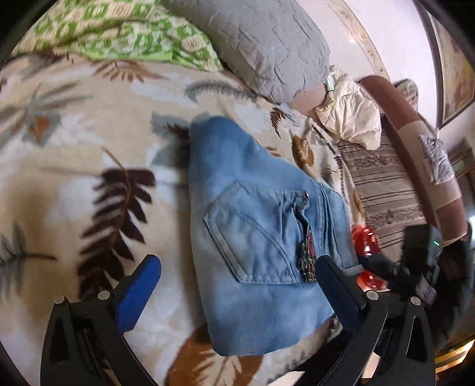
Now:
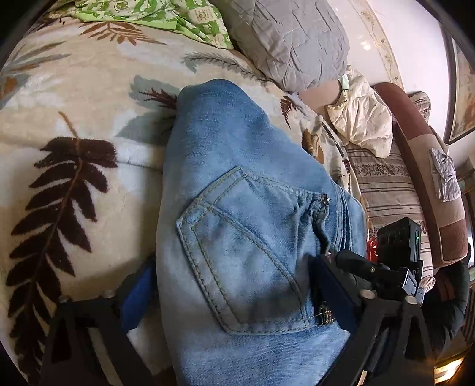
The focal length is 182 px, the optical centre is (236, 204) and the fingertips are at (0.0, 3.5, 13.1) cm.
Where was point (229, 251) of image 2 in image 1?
[237, 232]
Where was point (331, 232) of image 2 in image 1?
[313, 219]
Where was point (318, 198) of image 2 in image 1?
[300, 194]
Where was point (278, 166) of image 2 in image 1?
[267, 176]
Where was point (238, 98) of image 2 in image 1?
[232, 132]
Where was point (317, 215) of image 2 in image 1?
[299, 206]
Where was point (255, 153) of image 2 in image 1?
[248, 169]
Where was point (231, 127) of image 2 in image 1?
[230, 154]
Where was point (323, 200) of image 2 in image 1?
[303, 196]
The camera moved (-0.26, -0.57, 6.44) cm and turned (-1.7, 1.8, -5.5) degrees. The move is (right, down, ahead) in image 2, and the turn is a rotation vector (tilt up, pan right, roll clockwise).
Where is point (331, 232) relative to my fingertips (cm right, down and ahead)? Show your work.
Match in image 1: (313, 219)
Lens distortion: too large to triangulate
Depth by eye ≈ 14.4 cm
Right of the camera ≈ 8.4 cm
Down from the camera ≈ 2.6 cm
Offset = (right, down, depth) - fingertips = (8.4, 2.6, 14.4) - (0.0, 3.5, 13.1) = (8.4, -0.9, 1.3) cm
Between the fingers? no
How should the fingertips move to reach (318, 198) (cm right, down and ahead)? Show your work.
Match in image 1: (300, 194)
Lens distortion: too large to triangulate
Depth by eye ≈ 14.8 cm
Right of the camera ≈ 7.2 cm
Down from the camera ≈ -0.5 cm
Offset = (right, down, depth) - fingertips = (7.2, -0.5, 14.8) - (0.0, 3.5, 13.1) = (7.2, -4.0, 1.7) cm
Between the fingers? no
